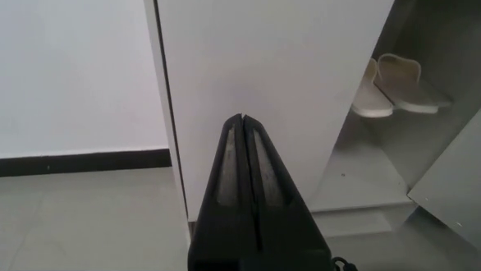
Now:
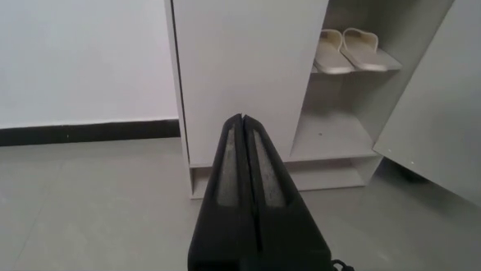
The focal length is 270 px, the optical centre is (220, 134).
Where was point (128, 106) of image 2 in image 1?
[116, 135]
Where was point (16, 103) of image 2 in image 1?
out of view
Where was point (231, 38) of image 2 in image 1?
[240, 84]
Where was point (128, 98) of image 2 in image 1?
[116, 126]
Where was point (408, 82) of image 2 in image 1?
[465, 128]
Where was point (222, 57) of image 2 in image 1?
[227, 108]
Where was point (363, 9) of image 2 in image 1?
[398, 26]
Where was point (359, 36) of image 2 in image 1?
[395, 62]
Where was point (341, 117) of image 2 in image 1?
[367, 151]
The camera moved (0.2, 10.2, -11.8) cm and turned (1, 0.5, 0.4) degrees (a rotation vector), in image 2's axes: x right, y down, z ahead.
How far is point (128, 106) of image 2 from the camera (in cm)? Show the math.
Match in image 1: (116, 135)
Lens distortion: small
Without the rotation = (116, 135) rotated by (-1, -0.5, -0.4) degrees = (113, 140)
Disparity in y = 140 − 106 = 34 px
Pixels from centre = 140 − 134 = 6 px
Depth = (focal length × move down − pixels from centre × move ahead) / disparity = (270 × 10.2 − 6 × (-11.8)) / 34 = (2754 − (-70.8)) / 34 = 2824.8 / 34 = 83.1 cm
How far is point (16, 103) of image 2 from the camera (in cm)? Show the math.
Match in image 1: out of view, so can't triangulate
Depth by eye ≈ 77.5 cm
